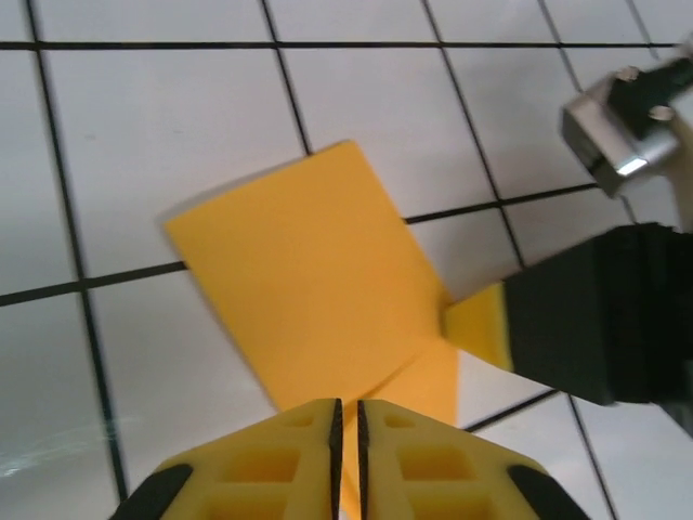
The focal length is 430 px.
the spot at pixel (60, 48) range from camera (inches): 7
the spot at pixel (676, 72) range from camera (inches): 6
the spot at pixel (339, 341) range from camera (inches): 7
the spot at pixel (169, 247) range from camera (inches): 7
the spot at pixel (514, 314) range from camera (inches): 6
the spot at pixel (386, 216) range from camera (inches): 8
